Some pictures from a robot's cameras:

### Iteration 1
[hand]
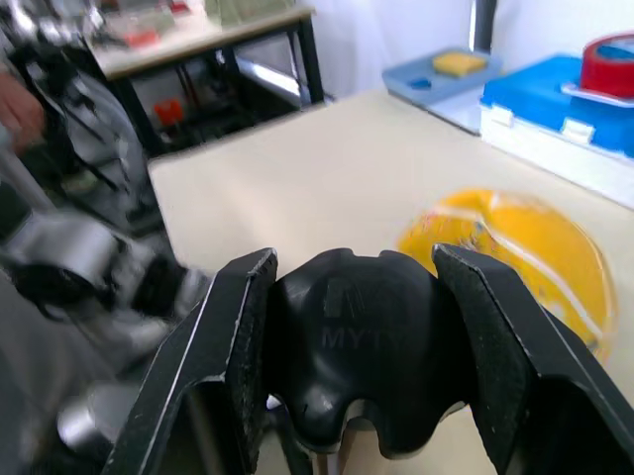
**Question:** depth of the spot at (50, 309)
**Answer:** Approx. 344 mm.


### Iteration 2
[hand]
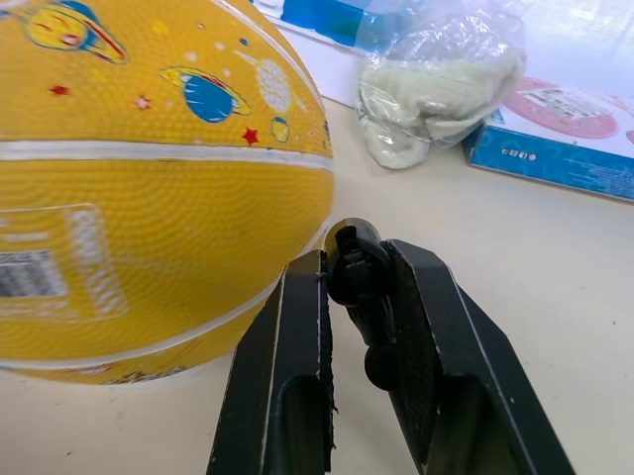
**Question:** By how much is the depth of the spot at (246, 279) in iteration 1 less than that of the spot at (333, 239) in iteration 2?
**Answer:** 30 mm.

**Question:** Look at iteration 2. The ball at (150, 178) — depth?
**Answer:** Approx. 95 mm.

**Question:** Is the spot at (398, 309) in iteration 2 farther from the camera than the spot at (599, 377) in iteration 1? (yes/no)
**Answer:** Yes.

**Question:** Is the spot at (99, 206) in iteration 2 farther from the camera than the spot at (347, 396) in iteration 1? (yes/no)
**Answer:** Yes.

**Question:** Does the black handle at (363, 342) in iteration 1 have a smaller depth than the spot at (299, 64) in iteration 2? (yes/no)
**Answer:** Yes.

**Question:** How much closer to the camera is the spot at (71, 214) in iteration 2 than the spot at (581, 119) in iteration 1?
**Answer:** 405 mm.

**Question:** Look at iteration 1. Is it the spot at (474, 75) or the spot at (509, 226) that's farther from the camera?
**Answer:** The spot at (474, 75).

